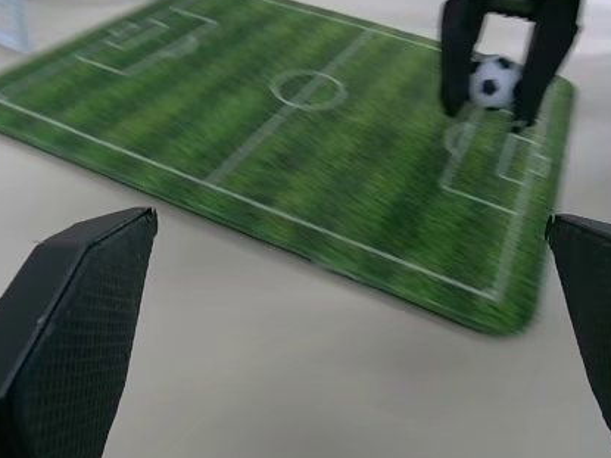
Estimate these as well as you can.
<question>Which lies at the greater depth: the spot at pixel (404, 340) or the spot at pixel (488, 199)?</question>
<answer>The spot at pixel (488, 199)</answer>
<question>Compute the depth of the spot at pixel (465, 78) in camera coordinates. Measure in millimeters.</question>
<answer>230 mm</answer>
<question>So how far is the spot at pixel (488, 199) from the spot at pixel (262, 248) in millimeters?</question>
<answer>89 mm</answer>
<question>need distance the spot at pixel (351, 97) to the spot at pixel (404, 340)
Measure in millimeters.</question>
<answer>140 mm</answer>
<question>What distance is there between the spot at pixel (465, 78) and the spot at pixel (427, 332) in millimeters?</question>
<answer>112 mm</answer>
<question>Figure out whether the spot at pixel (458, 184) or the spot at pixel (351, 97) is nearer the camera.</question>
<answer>The spot at pixel (458, 184)</answer>
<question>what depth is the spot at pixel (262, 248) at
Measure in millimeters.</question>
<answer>192 mm</answer>
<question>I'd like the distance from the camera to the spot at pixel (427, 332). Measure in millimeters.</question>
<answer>170 mm</answer>
